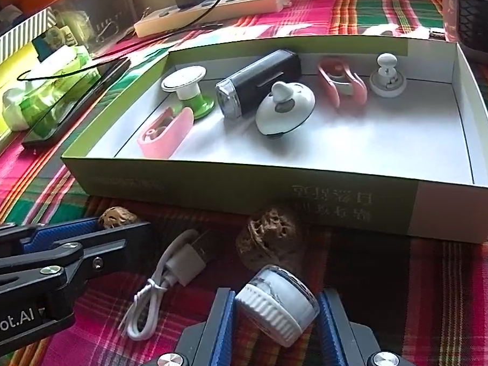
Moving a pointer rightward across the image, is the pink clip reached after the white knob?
No
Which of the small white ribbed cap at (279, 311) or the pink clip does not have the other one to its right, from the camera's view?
The small white ribbed cap
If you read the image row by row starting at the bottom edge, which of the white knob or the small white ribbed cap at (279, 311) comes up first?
The small white ribbed cap
